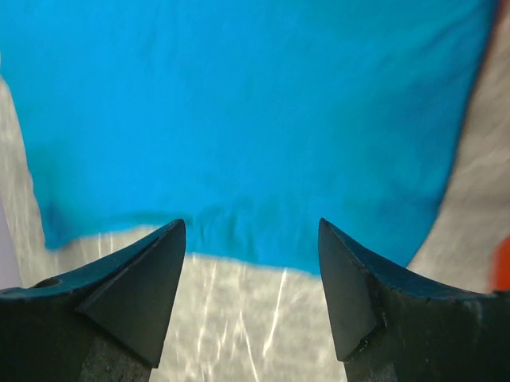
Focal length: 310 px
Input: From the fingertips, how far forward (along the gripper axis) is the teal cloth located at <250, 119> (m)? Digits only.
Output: 0.136
